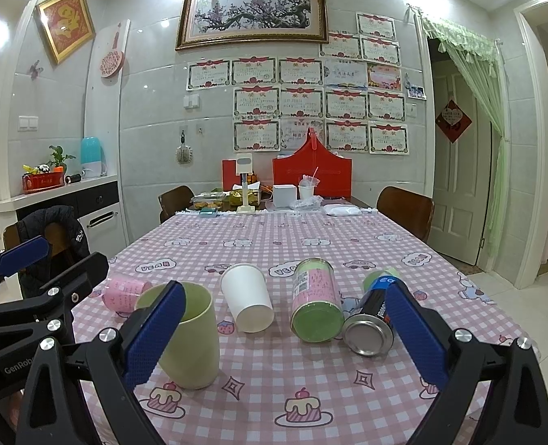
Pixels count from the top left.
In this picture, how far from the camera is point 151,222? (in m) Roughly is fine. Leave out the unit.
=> 1.5
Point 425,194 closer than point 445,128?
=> Yes
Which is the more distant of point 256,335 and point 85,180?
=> point 85,180
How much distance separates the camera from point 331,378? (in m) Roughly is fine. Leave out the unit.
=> 0.2
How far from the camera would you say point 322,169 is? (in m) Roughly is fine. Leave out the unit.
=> 1.2
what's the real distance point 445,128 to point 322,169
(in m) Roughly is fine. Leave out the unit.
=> 1.6
